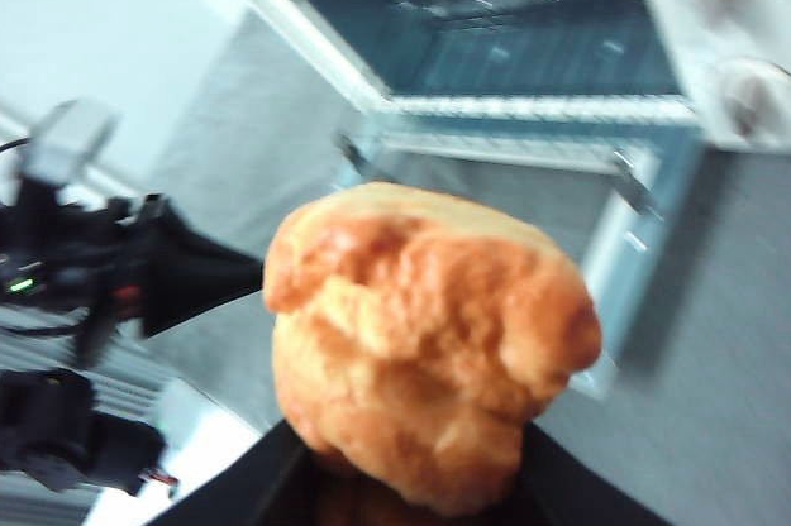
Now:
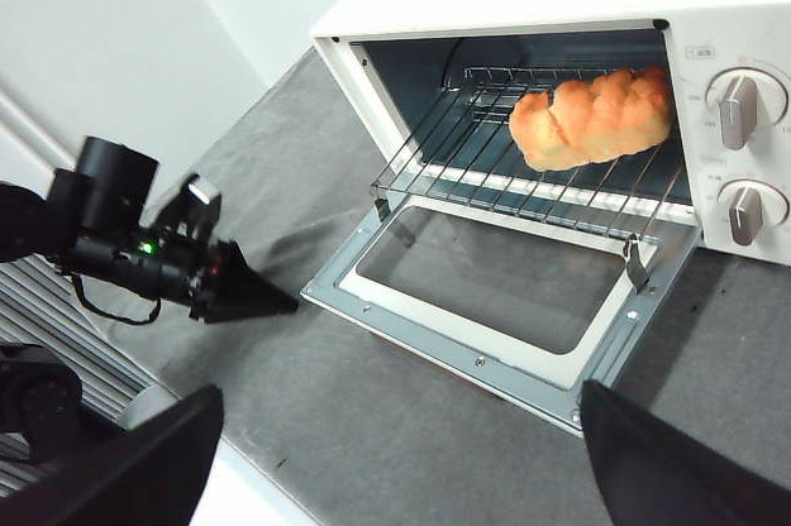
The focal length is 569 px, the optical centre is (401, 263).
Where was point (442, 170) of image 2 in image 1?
[414, 101]
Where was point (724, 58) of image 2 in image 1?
out of view
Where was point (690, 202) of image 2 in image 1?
[687, 97]
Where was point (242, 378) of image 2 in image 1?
[252, 359]
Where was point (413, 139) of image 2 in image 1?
[370, 71]
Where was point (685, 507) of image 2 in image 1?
on the gripper
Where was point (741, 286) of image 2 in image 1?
[757, 178]
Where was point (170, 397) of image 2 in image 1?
[189, 387]
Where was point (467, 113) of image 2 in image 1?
[426, 27]
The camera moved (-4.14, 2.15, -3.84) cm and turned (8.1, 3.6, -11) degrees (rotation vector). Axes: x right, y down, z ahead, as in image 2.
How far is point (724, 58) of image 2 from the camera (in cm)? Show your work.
Same point in image 1: out of view, so can't triangulate
Depth by eye ≈ 27.1 cm
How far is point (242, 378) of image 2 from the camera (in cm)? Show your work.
Same point in image 1: (252, 359)
Lens distortion: small
Corrected for the turn = (252, 359) rotated by (-8.1, -3.6, 11) degrees = (183, 411)
Disparity in x = 183 − 242 = -59 px
Pixels from centre = 183 − 401 = -218 px
Depth = (focal length × move right − pixels from centre × move ahead) / disparity = (569 × (-4.14) − (-218) × (-3.84)) / (-59) = (-2355.66 − 837.12) / (-59) = -3192.78 / (-59) = 54.1 cm
